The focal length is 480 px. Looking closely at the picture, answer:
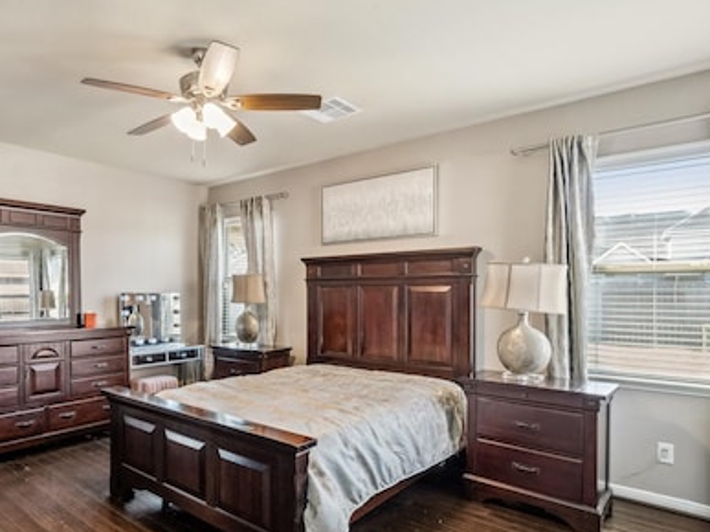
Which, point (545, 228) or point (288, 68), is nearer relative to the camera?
point (288, 68)

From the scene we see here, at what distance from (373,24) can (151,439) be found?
2.57 m

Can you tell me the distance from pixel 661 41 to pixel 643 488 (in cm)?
266

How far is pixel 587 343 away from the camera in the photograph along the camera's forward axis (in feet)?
11.9

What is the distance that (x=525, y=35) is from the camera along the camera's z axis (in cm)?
282

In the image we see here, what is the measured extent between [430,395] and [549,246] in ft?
4.28

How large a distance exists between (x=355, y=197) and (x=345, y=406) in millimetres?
2387

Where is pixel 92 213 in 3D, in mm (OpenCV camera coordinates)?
(-2696, -544, 4591)

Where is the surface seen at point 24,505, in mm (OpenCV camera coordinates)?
(-2081, 1516, 2633)

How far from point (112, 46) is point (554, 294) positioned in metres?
2.95

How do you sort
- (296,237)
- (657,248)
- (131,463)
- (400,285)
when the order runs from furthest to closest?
(296,237)
(400,285)
(657,248)
(131,463)

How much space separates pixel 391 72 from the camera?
3.11 metres

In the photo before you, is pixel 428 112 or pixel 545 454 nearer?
pixel 545 454

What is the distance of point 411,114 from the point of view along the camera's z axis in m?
3.87

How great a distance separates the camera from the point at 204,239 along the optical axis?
5706mm

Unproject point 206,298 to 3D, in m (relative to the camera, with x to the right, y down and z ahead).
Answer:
(-1.81, 0.39, 5.58)

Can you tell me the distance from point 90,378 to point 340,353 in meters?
2.31

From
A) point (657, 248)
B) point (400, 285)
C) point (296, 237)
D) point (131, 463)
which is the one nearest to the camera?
point (131, 463)

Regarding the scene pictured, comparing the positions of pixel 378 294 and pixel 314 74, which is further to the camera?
pixel 378 294

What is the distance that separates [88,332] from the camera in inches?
157

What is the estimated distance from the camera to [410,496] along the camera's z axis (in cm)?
330

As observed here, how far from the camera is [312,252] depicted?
495 cm

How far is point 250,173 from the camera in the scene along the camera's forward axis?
536 cm
